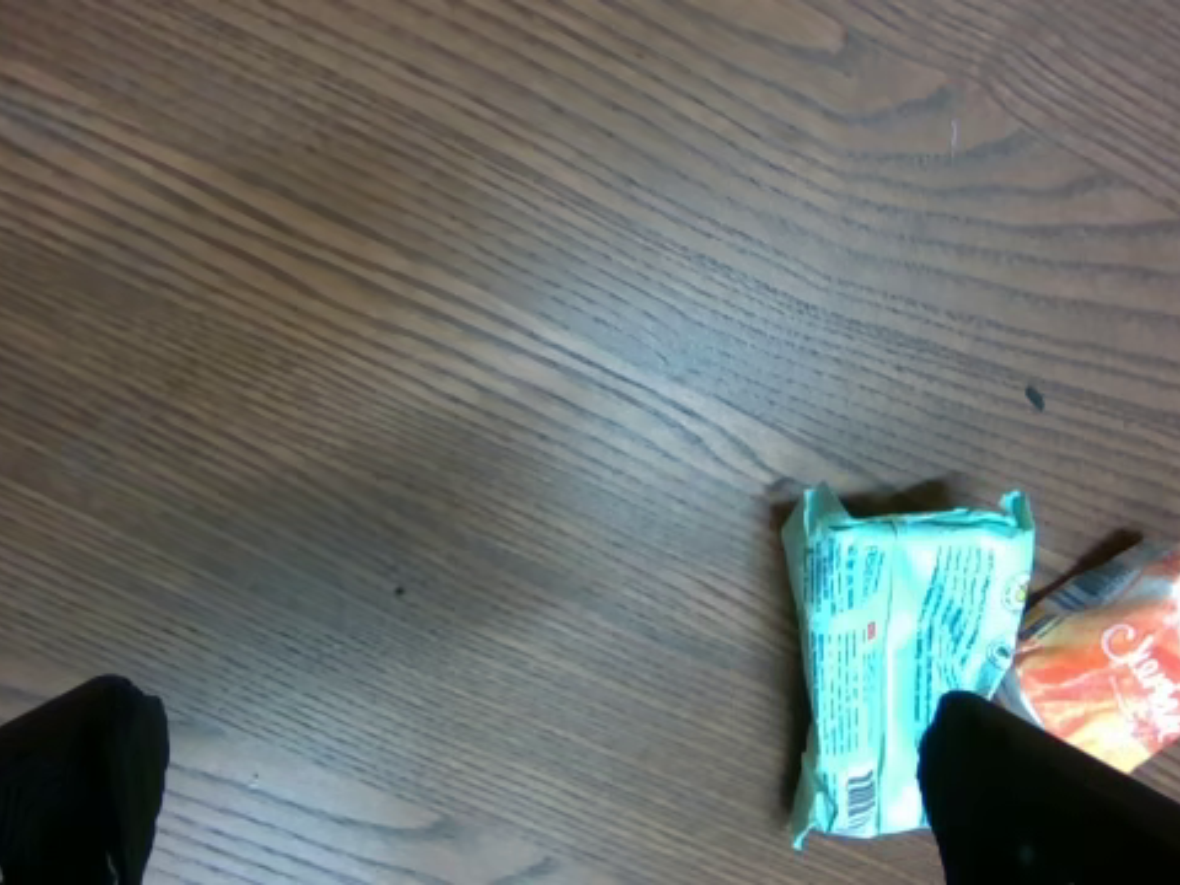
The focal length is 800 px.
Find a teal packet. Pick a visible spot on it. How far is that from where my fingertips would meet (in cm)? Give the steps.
Where the fingertips would meet: at (528, 728), depth ~ 9.5 cm
Teal packet: at (908, 581), depth ~ 23.9 cm
Forward = object depth - fingertip depth = 23.9 - 9.5 = 14.4 cm
Right of the fingertips ~ 11.3 cm
Down from the fingertips ~ 0.7 cm
Total distance = sqrt(forward**2 + right**2 + down**2) = sqrt(14.4**2 + 11.3**2 + 0.7**2) = 18.3 cm
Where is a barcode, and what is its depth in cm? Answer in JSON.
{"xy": [864, 785], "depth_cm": 25.1}
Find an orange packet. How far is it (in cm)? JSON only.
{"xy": [1141, 652], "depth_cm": 24.9}
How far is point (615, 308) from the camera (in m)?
0.251
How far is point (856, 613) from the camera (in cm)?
24.0
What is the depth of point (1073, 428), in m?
0.270
